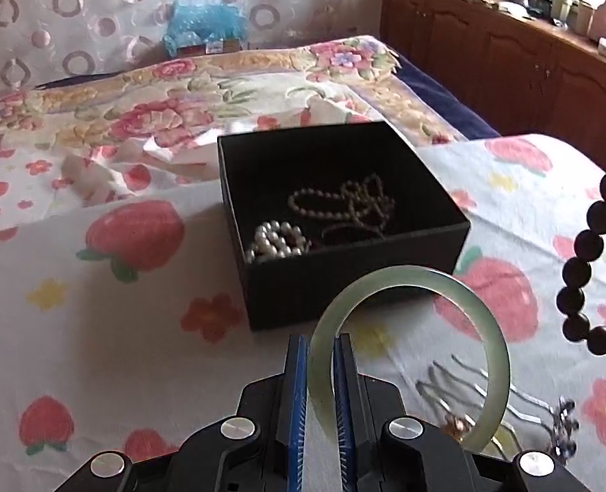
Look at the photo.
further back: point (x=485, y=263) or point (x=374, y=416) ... Point (x=485, y=263)
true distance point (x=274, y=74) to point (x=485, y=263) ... 108.5 centimetres
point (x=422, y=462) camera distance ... 6.8 centimetres
